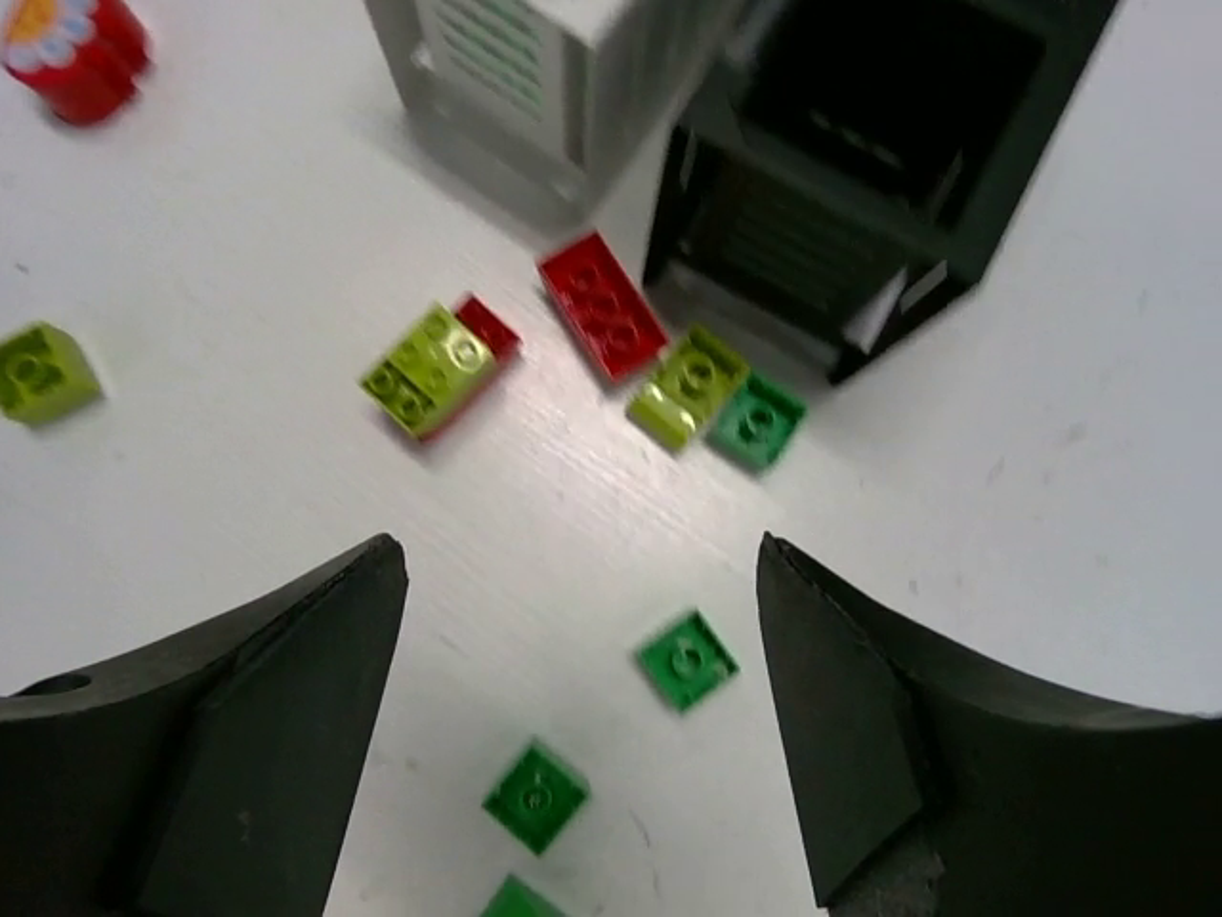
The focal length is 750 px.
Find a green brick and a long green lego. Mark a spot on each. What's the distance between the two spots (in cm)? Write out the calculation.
Green brick: pixel (48, 381), depth: about 32.2 cm
Long green lego: pixel (701, 373), depth: about 33.4 cm
Gap in the image plane: about 28.5 cm
Depth gap = 33.4 - 32.2 = 1.2 cm
Distance = sqrt(gap in the image plane^2 + depth gap^2) = sqrt(28.5^2 + 1.2^2) = 28.5 cm
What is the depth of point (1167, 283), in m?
0.365
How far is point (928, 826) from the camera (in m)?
0.071
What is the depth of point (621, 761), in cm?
32.5
